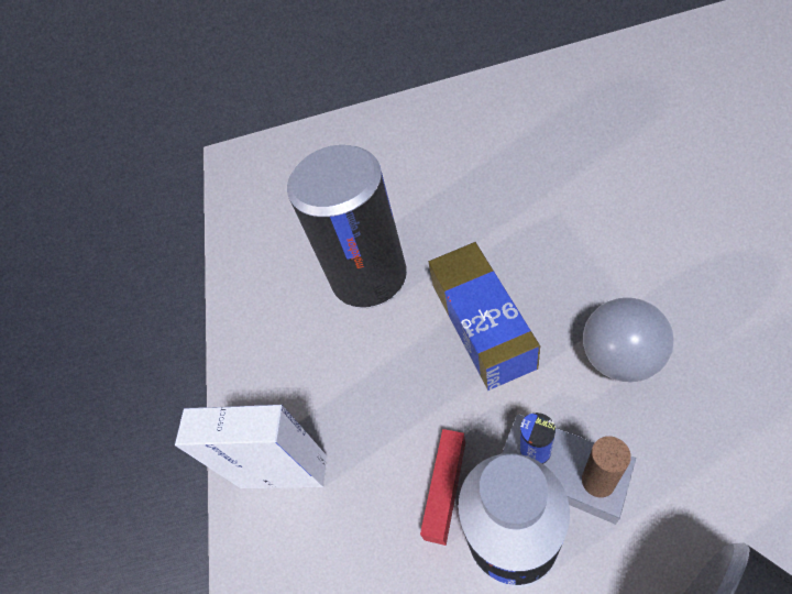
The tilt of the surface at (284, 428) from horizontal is 90°.
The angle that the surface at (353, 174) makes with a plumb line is 90°.
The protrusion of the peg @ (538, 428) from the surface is 39 mm.
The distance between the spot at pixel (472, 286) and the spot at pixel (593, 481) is 156 mm.
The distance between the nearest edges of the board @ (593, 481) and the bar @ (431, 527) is 24 mm.
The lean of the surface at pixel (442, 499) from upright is 90°.
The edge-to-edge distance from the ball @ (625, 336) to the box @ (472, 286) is 30 mm.
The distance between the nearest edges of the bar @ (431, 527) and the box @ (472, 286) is 41 mm.
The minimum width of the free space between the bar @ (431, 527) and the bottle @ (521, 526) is 12 mm.
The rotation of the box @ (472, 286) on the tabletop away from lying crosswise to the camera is 69°.
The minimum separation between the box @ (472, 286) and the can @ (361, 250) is 24 mm.
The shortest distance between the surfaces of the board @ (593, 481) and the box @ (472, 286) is 29 mm.
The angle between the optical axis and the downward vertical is 35°.
